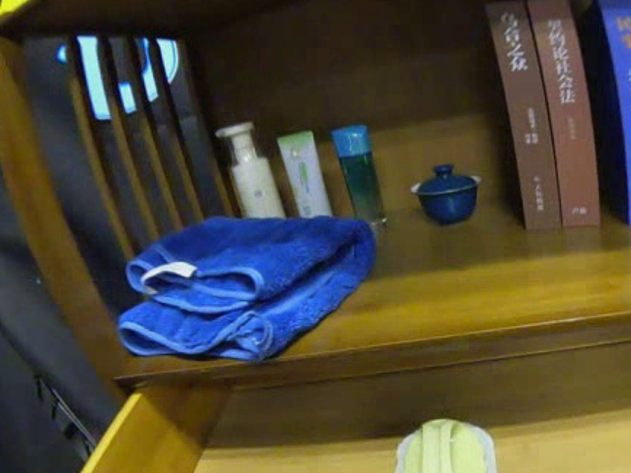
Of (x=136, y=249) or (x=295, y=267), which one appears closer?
(x=295, y=267)

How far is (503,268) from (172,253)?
0.284m

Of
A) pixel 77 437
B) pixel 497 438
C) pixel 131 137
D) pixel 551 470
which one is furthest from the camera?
pixel 77 437

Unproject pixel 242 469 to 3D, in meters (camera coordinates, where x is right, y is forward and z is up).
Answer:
(-0.074, 0.366, -0.223)

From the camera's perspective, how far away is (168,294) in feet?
1.238

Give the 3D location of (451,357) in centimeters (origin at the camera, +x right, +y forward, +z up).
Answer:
(12.7, 42.4, -13.0)

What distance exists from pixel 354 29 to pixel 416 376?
484 millimetres

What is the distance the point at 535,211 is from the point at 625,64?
0.618ft

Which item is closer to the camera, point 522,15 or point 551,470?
point 551,470

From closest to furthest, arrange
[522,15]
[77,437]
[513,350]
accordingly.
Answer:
[522,15]
[513,350]
[77,437]

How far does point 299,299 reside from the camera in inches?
13.83

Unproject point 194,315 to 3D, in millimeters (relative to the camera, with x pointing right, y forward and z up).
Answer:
(-93, 353, -63)

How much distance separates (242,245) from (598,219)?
326 millimetres

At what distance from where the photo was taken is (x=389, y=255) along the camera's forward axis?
0.459m

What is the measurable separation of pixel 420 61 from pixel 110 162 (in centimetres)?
37.4

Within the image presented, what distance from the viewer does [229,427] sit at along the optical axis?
0.432m

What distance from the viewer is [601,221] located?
0.406 metres

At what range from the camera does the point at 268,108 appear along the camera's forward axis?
2.044 feet

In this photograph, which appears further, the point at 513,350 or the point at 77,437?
the point at 77,437

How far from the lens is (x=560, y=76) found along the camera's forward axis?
0.370 metres

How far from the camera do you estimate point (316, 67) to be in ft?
1.931

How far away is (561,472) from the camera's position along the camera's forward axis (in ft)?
0.844

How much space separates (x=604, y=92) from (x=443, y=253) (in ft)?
0.792
